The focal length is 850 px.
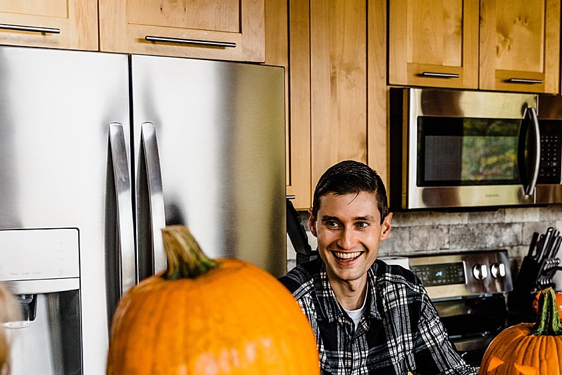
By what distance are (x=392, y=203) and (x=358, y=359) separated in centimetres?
126

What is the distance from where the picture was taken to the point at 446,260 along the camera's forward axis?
150 inches

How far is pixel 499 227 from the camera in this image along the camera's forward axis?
406 cm

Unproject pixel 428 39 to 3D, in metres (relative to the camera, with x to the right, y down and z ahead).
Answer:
(0.60, -0.60, 3.47)

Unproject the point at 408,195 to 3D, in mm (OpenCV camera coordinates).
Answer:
(514, 32, 3394)

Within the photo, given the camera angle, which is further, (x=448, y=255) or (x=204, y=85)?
(x=448, y=255)

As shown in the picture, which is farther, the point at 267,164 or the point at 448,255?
the point at 448,255

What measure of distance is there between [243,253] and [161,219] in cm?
34

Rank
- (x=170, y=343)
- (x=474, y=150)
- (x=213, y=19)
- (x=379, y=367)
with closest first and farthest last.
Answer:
(x=170, y=343), (x=379, y=367), (x=213, y=19), (x=474, y=150)

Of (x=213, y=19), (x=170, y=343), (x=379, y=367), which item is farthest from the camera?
(x=213, y=19)

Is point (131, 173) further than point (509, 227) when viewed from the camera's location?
No

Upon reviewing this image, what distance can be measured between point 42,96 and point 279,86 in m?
0.76

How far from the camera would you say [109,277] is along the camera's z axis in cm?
243

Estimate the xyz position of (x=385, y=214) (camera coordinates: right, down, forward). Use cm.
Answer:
(29, 7, 231)

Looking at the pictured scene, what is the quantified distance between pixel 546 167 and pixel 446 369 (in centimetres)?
182

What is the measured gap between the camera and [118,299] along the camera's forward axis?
247cm

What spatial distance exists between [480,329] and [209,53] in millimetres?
1668

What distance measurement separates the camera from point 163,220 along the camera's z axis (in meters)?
2.46

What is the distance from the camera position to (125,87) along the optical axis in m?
2.47

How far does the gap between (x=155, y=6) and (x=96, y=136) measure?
1.49 ft

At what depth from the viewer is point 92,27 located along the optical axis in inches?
98.8

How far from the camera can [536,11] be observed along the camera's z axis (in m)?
3.77

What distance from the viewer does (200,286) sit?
0.92 metres
